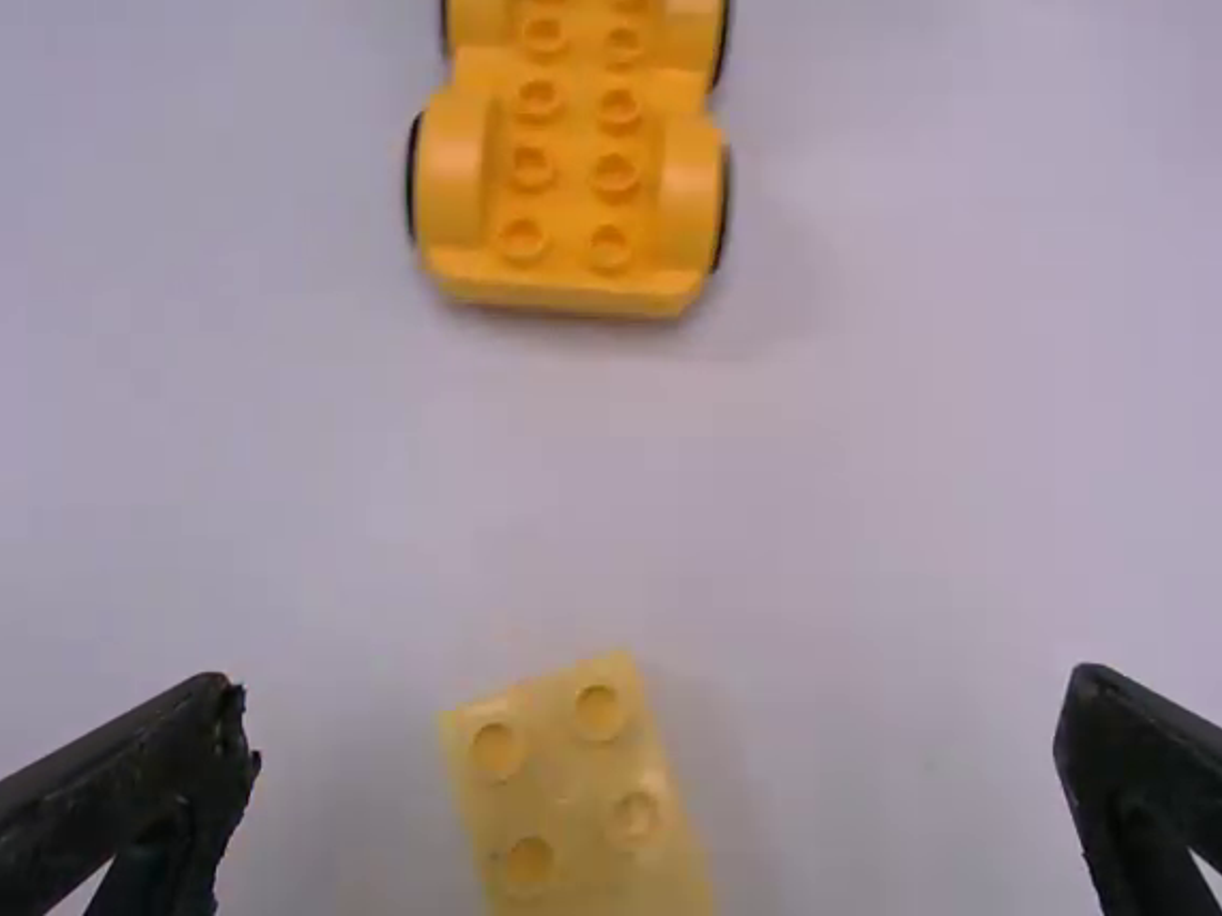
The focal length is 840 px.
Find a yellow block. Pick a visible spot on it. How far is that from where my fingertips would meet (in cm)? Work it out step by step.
Where the fingertips would meet: at (652, 720), depth ≈ 9.5 cm
Yellow block: at (570, 807), depth ≈ 12.2 cm
Ahead = object depth - fingertip depth = 12.2 - 9.5 = 2.7 cm
Right of the fingertips ≈ -1.2 cm
Down from the fingertips ≈ 2.3 cm
Distance = √(ahead² + right² + down²) = √(2.7² + (-1.2)² + 2.3²) = 3.7 cm
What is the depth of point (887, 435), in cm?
17.0
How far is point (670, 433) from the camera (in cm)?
16.5
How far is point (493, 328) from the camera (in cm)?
16.9
